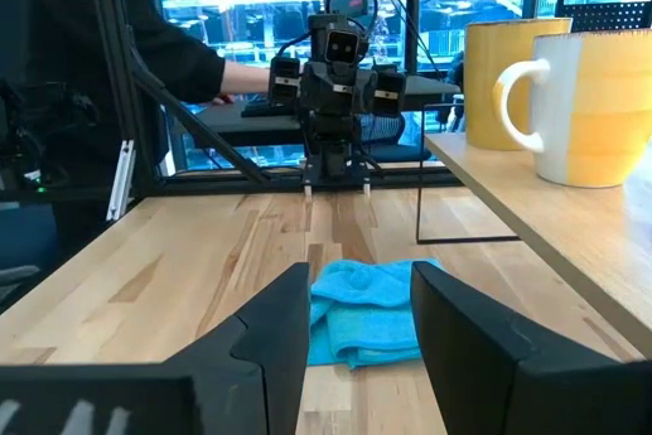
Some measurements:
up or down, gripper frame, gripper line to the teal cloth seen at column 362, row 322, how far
down by 17.0 centimetres
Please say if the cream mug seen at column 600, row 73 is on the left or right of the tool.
right
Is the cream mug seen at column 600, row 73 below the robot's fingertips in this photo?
no
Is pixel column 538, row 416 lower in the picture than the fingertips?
yes
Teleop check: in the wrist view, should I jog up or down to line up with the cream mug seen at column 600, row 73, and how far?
up by 4.6 centimetres
